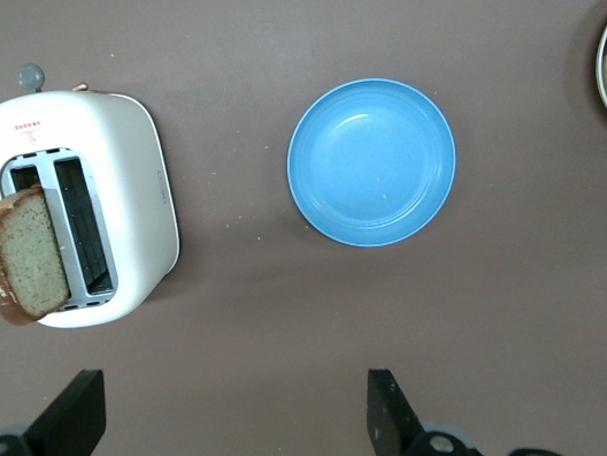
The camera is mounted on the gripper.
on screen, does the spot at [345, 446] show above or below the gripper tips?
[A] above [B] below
B
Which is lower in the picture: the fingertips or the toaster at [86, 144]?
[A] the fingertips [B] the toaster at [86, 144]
A
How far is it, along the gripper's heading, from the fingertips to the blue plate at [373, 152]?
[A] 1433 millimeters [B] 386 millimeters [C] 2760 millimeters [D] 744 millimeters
B
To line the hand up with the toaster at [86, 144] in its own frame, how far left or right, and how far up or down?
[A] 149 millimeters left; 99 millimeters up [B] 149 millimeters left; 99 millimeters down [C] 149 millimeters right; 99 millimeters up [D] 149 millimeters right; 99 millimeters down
A
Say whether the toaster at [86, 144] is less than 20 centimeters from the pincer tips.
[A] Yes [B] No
B
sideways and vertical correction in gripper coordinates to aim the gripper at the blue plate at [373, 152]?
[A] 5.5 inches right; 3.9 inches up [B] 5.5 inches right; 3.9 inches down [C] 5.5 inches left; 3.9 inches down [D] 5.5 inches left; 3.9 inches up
A
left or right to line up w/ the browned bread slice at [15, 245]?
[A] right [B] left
B
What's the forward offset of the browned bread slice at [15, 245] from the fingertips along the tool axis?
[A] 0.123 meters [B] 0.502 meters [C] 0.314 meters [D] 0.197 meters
D
